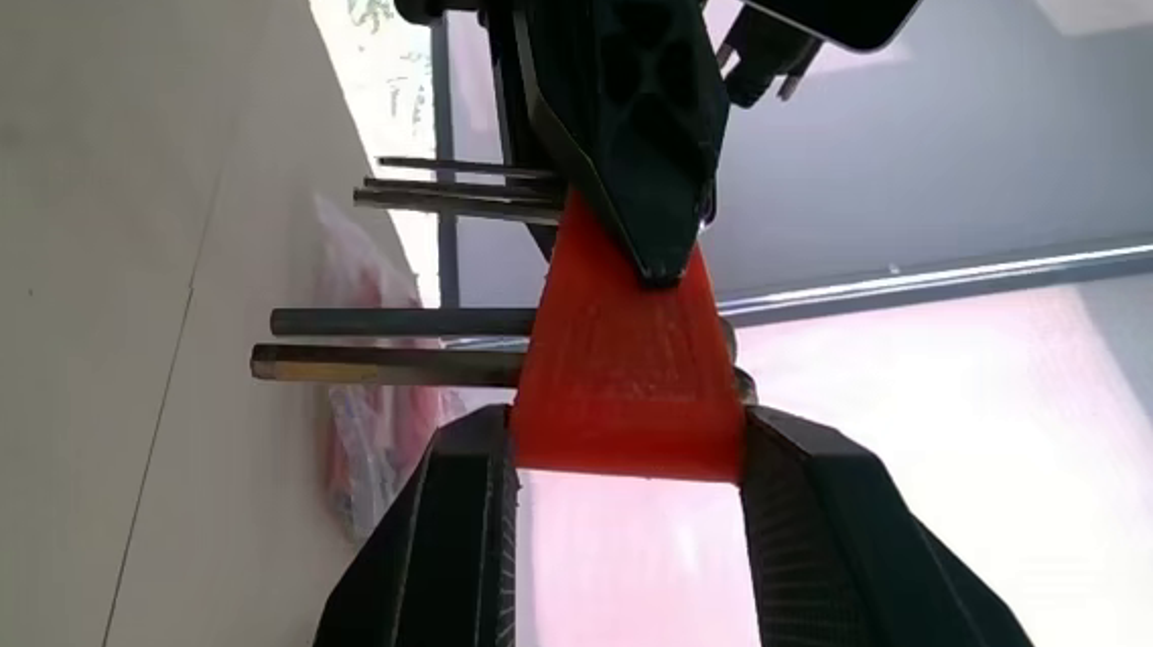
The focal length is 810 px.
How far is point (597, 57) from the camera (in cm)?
10.4
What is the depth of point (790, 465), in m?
0.08
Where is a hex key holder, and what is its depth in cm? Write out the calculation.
Location: (628, 368)
Opposite edges: (533, 329), (725, 343)
Span in the image = √((725 − 533)² + (343 − 329)²) = 193 px
True span ≈ 2.4 cm
Distance from the camera = focal length × true span ÷ span in the image = 810 × 2.4 ÷ 193 = 10.1 cm
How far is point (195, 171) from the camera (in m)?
0.47
